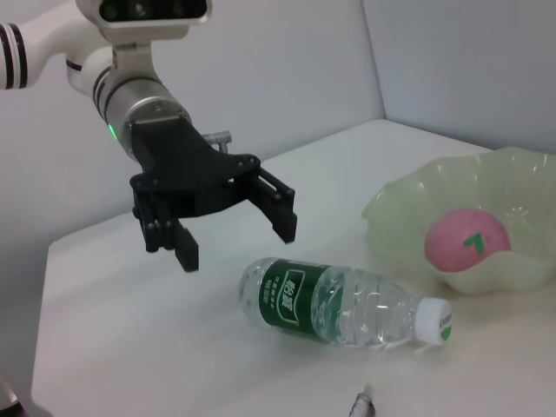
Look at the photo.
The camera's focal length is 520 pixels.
### Which image half, right or left, should the arm drop a lid in so it is on the other side from the white cap at <433, 317>?
A: left
B: right
A: left

### After rotating the frame by 180°, which direction from the bottle at <339, 304>, left or right, would you look to find the white cap at <433, 317>?
A: right
B: left
B: left

